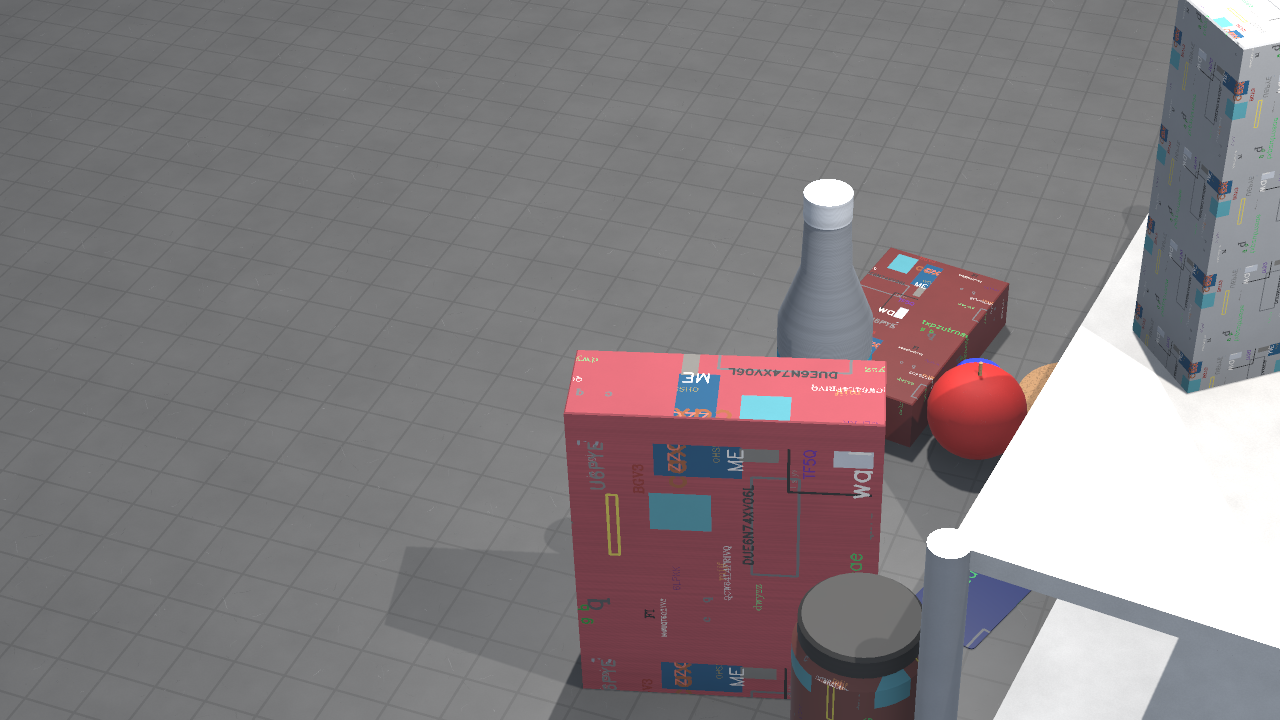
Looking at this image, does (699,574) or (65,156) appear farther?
(65,156)

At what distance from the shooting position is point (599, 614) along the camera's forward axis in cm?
120.3

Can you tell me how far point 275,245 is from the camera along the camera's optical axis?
1630 millimetres

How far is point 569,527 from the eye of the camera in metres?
1.358

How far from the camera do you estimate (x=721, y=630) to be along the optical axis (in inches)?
47.28

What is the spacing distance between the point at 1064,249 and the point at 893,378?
256 millimetres

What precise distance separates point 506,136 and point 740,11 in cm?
29.2

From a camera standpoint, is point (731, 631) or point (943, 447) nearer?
point (731, 631)

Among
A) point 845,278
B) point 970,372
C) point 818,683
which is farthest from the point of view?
point 970,372

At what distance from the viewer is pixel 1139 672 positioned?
4.007 feet

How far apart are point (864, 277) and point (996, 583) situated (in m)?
0.291

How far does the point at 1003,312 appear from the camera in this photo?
4.930 feet

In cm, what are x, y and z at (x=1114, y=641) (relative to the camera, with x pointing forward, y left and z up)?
(124.2, -28.4, -16.9)

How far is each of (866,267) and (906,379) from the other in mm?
191

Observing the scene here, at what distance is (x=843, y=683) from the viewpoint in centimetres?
105.5

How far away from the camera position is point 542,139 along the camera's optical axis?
68.61 inches

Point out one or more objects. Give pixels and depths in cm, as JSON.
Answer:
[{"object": "box", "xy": [715, 510], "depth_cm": 114.5}]

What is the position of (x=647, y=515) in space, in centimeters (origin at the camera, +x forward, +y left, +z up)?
(115.2, -0.4, -8.6)
